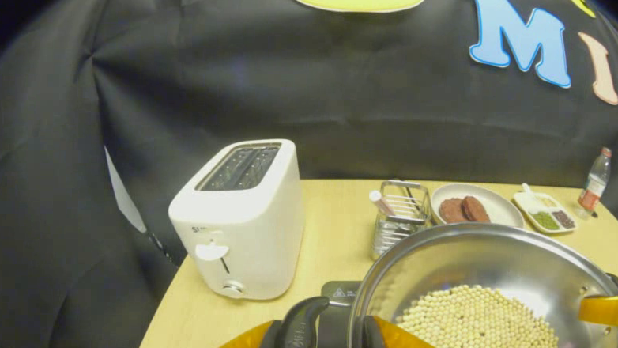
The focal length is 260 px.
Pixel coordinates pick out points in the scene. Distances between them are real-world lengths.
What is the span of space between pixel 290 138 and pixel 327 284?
15.13 inches

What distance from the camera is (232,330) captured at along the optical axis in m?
0.25

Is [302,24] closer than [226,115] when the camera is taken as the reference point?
Yes

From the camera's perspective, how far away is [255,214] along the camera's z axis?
0.24 meters

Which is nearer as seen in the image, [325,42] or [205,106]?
[325,42]

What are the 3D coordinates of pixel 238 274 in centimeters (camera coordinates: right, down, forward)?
(-8.7, 13.4, 27.1)

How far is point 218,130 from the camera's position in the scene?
0.56 metres

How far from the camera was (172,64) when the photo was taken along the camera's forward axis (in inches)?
18.47

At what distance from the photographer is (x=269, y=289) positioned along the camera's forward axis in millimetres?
288

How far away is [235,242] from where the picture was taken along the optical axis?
9.78 inches

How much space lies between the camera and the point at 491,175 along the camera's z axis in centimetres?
54.6

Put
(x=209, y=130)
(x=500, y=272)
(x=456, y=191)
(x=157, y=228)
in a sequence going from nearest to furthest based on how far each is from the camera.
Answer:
(x=500, y=272) → (x=456, y=191) → (x=209, y=130) → (x=157, y=228)

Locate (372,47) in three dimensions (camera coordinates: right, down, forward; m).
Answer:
(0.120, -0.292, 0.435)

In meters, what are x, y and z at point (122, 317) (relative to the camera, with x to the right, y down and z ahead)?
(-0.500, 0.390, 0.416)

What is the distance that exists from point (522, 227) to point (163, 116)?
831 millimetres

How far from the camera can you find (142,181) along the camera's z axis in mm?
660

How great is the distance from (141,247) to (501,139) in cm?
104.2

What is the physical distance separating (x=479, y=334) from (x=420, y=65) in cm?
51.6

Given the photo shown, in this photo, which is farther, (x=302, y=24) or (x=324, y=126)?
(x=324, y=126)

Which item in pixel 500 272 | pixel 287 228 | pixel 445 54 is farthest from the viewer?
pixel 445 54

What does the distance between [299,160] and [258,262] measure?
0.36 m

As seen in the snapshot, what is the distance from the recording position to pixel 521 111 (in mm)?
435

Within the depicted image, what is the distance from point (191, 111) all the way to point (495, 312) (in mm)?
672
